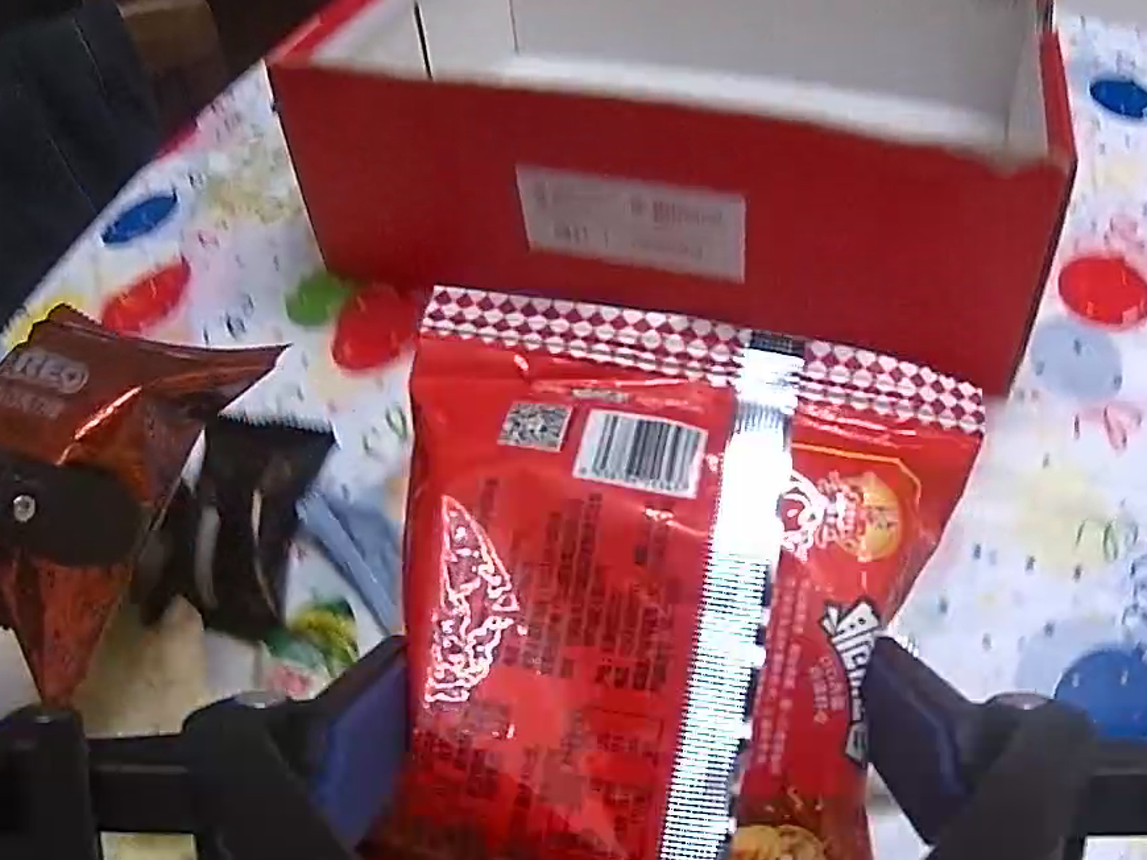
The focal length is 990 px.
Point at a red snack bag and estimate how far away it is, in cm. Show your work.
Position in the image: (669, 530)
Endpoints: (405, 580), (869, 646)
Span in the image = sqrt((869 - 405)^2 + (646 - 580)^2) = 469 px
Actual span: about 6.7 cm
Depth = focal length * actual span / span in the image = 990 * 6.7 / 469 = 14.1 cm
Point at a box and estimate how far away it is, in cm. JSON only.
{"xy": [456, 90], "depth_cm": 30.6}
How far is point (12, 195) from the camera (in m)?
0.556
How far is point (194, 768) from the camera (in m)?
0.080
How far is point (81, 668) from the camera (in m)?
0.194
